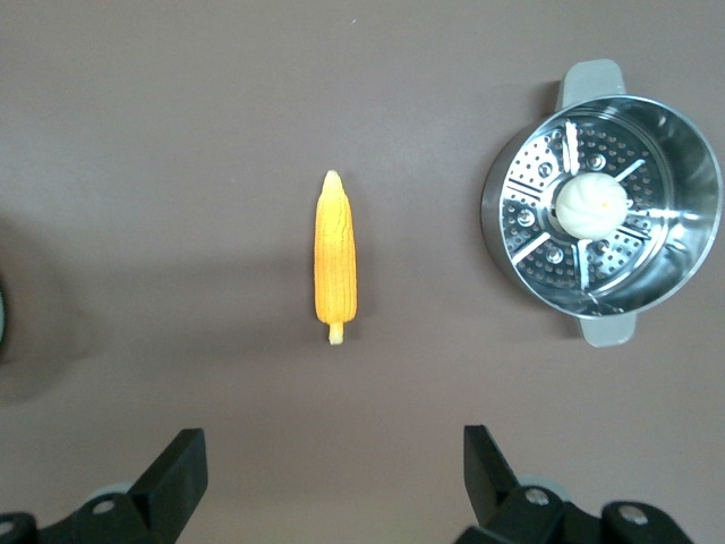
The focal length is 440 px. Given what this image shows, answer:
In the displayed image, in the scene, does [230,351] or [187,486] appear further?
[230,351]

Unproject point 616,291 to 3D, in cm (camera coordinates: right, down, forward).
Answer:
(31.6, 2.3, 54.7)

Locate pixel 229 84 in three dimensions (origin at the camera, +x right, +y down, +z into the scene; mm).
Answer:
(-163, -227, 522)

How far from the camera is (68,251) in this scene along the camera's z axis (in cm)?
55.6

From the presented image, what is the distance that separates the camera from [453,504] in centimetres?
61.5

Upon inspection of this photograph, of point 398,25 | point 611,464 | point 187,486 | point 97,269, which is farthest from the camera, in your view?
point 611,464

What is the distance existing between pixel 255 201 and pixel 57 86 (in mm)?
271

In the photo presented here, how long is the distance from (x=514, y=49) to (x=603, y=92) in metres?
0.12

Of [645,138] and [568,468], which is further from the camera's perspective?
[568,468]

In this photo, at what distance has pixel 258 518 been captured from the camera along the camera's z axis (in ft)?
2.04

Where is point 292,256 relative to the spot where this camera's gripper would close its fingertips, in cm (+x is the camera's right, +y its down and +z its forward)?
(-8.1, -8.1, 39.3)

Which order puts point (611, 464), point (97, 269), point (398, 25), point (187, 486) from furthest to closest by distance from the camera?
point (611, 464), point (97, 269), point (398, 25), point (187, 486)

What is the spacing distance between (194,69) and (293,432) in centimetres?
47.9

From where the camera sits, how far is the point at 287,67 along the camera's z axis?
0.52 metres

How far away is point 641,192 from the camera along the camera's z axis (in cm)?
53.8

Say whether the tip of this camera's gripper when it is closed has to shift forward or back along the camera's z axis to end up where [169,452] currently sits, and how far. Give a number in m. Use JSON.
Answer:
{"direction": "back", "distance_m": 0.035}

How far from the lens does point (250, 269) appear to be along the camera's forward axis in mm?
560

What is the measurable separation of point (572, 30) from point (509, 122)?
126 millimetres

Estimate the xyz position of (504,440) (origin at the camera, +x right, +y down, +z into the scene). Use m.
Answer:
(0.191, 0.228, 0.598)

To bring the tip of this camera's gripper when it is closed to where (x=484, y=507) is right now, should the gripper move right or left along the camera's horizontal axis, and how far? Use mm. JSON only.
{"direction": "right", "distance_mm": 45}

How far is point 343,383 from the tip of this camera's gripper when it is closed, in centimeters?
43.1

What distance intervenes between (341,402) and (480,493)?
47.9 cm

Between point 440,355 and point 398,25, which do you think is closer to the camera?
point 398,25

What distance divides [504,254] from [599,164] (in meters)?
0.18

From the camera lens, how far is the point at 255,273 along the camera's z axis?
561 mm

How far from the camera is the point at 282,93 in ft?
1.72

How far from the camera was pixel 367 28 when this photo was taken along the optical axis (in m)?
0.51
